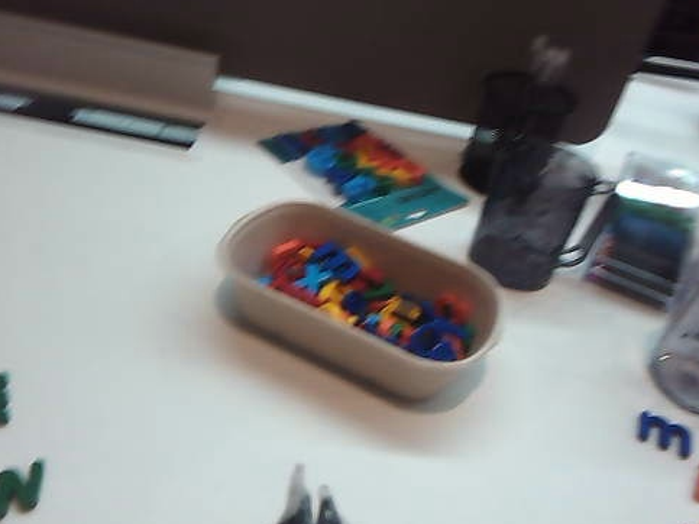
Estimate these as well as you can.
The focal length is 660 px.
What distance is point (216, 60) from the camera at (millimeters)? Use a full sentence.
Along the camera's viewing axis, point (216, 60) is 656 millimeters out.
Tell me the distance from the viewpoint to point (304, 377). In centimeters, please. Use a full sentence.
Point (304, 377) lies at roughly 41.4 centimeters from the camera.
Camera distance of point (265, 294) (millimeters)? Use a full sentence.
Measured from the camera, point (265, 294) is 401 millimeters away.
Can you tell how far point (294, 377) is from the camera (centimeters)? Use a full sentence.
Point (294, 377) lies at roughly 41.3 centimeters from the camera.
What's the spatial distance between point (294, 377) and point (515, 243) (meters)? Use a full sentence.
The real-world distance between point (294, 377) and point (515, 243) is approximately 0.208 meters.
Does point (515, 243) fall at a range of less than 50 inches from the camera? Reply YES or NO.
YES.
